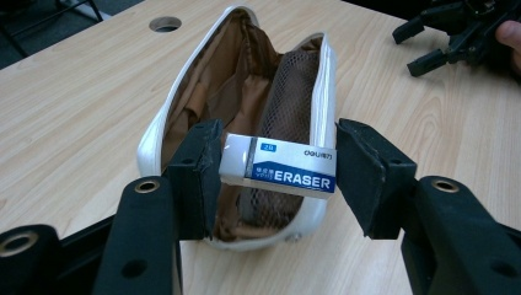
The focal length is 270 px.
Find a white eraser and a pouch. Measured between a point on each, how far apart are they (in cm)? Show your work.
White eraser: at (268, 164), depth: about 10.3 cm
Pouch: at (248, 85), depth: about 32.0 cm
Offset across the image: about 8.3 cm
Depth offset = 32.0 - 10.3 = 21.7 cm
Distance = sqrt(offset across the image^2 + depth offset^2) = sqrt(8.3^2 + 21.7^2) = 23.2 cm
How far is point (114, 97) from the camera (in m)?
0.311
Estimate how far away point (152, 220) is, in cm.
6.1
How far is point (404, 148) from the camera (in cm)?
28.4
